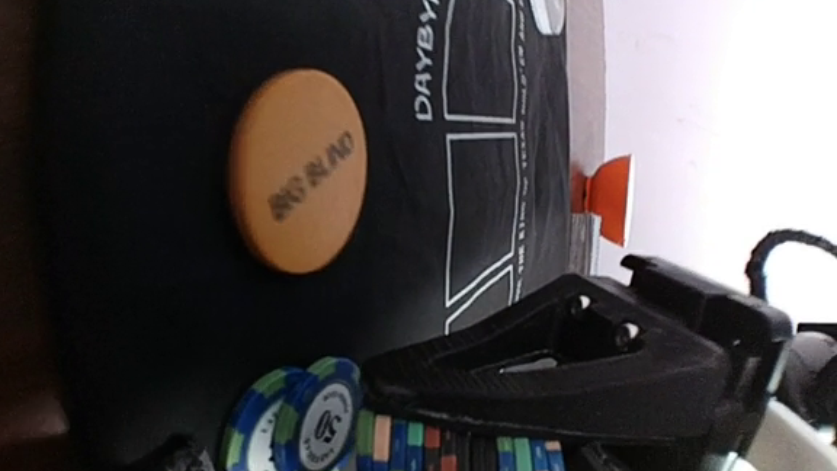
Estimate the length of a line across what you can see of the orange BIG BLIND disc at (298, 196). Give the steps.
True span: about 4.7 cm
Opposite edges: (298, 70), (298, 272)
Span in the image = 272 - 70 = 202 px
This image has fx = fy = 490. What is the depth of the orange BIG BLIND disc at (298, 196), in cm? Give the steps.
Distance from the camera = focal length * true span / span in the image = 490 * 4.7 / 202 = 11.4 cm
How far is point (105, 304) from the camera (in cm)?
7.3
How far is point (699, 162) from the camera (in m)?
0.710
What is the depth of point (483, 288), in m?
0.244
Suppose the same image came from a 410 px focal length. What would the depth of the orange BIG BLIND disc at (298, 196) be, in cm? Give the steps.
Distance from the camera = focal length * true span / span in the image = 410 * 4.7 / 202 = 9.5 cm
